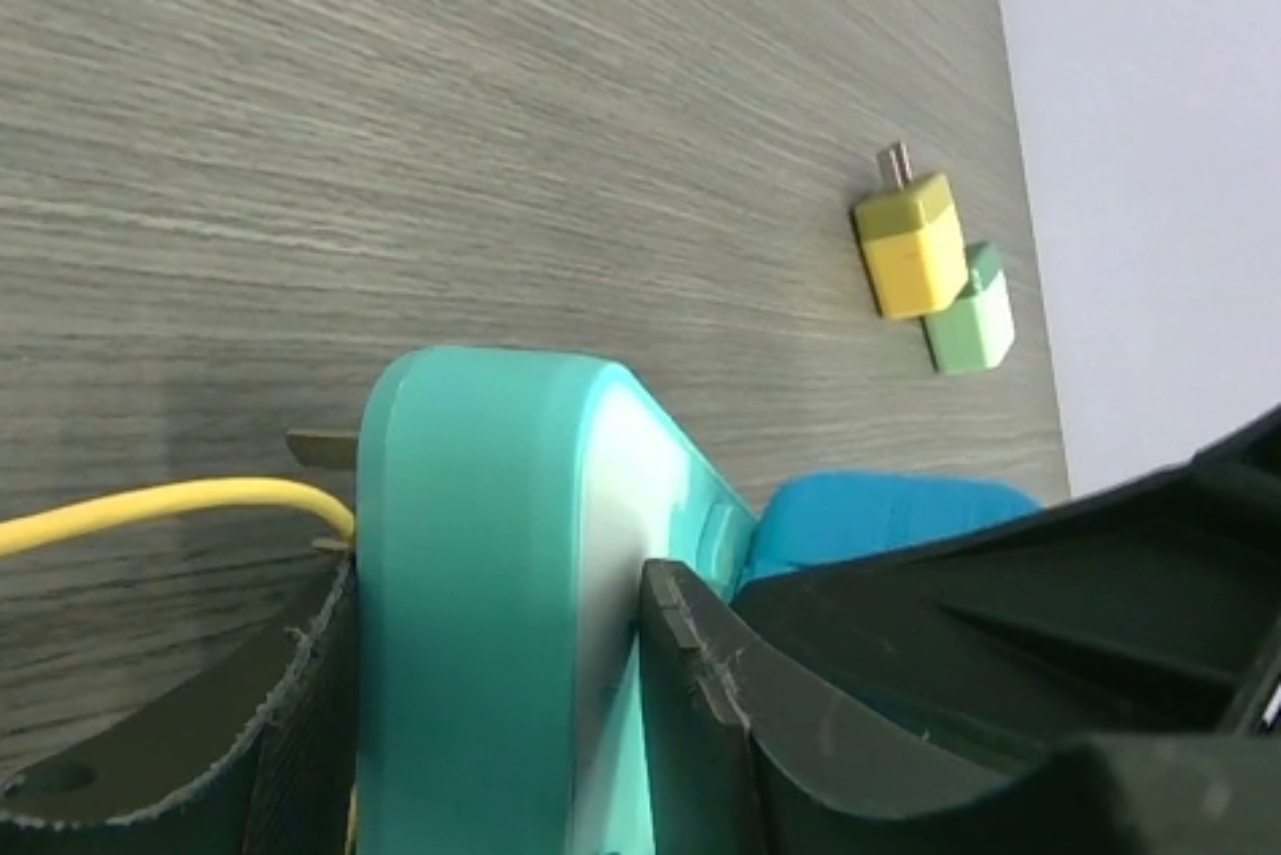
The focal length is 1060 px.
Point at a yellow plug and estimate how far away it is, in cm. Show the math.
Position in the image: (907, 225)
Edge pixels: (888, 149), (929, 311)
Size in pixels = √((929 - 888)² + (311 - 149)²) = 167 px
Physical size ≈ 6.0 cm
Distance from the camera = focal length · physical size / size in pixels = 1060 · 6.0 / 167 = 38.1 cm
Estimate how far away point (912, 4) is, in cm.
47.9
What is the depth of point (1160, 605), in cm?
16.4
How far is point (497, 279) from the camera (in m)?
0.225
